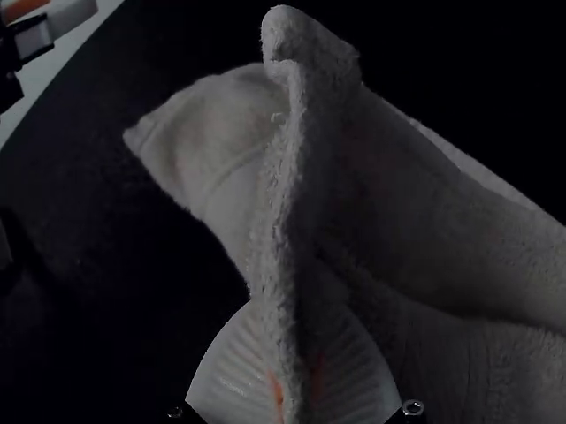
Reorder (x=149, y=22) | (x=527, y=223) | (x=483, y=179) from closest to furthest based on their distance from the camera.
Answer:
1. (x=527, y=223)
2. (x=483, y=179)
3. (x=149, y=22)

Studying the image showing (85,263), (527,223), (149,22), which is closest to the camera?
(527,223)

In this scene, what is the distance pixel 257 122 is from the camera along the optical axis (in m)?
0.218

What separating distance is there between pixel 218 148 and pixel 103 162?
0.147m

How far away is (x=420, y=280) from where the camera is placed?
0.168 m

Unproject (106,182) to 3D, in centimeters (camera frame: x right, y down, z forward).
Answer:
(-12.6, -2.7, 31.7)

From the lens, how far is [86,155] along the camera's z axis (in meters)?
0.342

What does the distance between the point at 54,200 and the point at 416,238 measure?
28.7 cm

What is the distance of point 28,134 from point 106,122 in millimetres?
130

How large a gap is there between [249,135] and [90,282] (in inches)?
5.96

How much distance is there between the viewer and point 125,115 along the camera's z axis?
33.7 cm

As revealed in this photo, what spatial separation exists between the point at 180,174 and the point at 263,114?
0.162 feet

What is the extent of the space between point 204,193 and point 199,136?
2.9 centimetres

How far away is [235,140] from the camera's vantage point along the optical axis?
219mm

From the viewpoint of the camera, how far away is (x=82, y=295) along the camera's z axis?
11.29 inches

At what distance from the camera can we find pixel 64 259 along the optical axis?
30.8 cm

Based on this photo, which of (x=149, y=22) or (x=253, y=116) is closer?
(x=253, y=116)

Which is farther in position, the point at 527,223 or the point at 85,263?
the point at 85,263

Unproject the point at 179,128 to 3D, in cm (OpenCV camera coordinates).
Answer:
(-5.4, -4.6, 23.2)

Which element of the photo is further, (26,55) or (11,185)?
(11,185)

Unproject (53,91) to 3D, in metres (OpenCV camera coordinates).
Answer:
(-0.234, -0.129, 0.415)

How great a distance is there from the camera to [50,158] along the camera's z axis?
366 millimetres

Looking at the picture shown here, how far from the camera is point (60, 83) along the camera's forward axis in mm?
414
